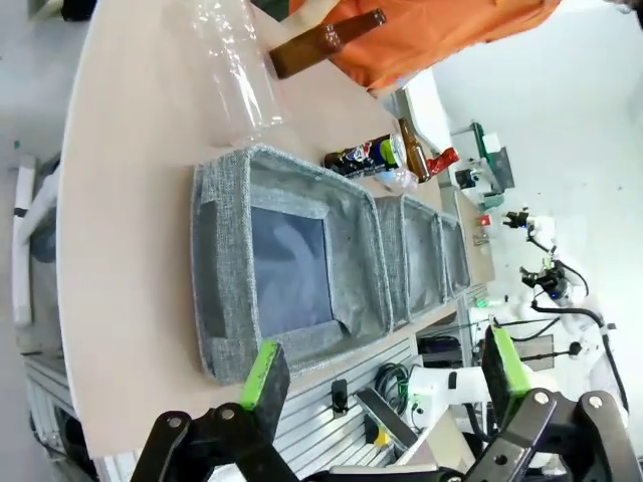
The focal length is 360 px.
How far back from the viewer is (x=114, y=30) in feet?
0.958

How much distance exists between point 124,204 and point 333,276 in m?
0.331

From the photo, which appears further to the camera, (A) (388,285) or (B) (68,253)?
(A) (388,285)

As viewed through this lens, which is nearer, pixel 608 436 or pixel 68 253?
pixel 608 436

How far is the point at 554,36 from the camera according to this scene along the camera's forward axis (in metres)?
2.435

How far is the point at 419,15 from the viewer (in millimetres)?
651

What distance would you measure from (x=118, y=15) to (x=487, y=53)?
3.400 m

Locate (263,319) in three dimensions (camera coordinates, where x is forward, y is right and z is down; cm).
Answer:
(41.3, -6.7, 8.5)

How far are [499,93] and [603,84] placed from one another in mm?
1140

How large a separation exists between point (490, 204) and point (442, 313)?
1.967 metres

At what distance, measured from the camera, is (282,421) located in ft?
1.996

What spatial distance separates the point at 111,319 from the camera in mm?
270

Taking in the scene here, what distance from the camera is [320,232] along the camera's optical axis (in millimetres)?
548

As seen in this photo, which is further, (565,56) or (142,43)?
(565,56)

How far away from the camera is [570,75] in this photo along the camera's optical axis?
2639 mm

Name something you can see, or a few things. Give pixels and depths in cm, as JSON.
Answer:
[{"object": "dark can", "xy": [367, 157], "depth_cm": 56.3}]

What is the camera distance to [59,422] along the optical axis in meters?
0.691

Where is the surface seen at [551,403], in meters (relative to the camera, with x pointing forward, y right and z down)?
(0.081, 0.064, 0.044)
